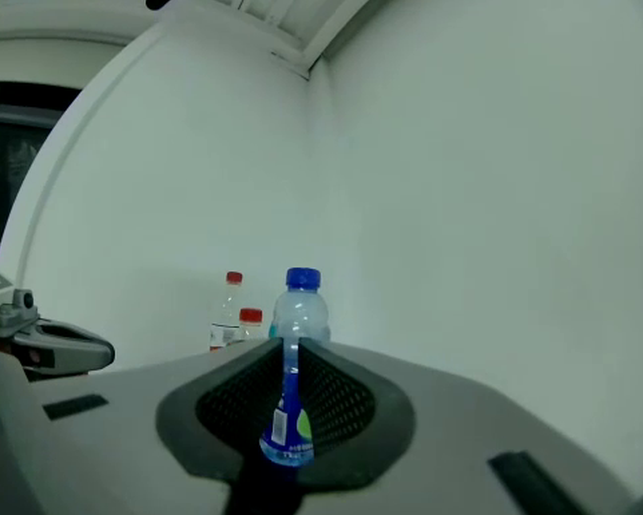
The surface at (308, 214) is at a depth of 81.9 centimeters.
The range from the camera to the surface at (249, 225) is 65.2 centimeters.
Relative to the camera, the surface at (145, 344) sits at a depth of 39.1 centimeters.
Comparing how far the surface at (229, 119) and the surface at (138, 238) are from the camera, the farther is the surface at (229, 119).
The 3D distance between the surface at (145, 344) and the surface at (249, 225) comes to 48.1 centimeters.
